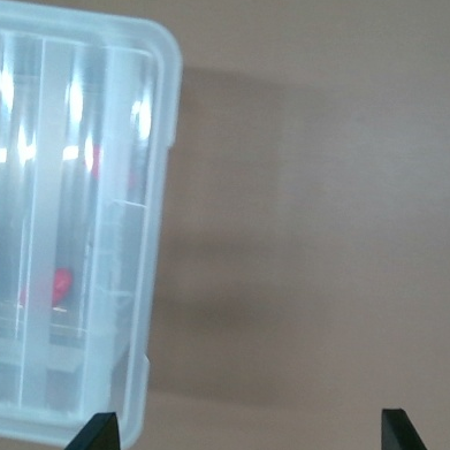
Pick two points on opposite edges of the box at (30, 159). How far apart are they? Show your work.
True span ≈ 39.3 cm
Edges: (0, 434), (48, 7)
Apparent span = √((48 - 0)² + (434 - 7)²) = 430 px
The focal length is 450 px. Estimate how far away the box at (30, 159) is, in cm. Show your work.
Distance from the camera = focal length × true span / apparent span = 450 × 39.3 / 430 = 41.1 cm
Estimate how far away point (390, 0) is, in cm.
51.9
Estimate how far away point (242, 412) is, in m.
0.605
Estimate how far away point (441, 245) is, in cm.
55.9
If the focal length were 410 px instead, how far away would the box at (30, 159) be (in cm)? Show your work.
Distance from the camera = focal length × true span / apparent span = 410 × 39.3 / 430 = 37.5 cm
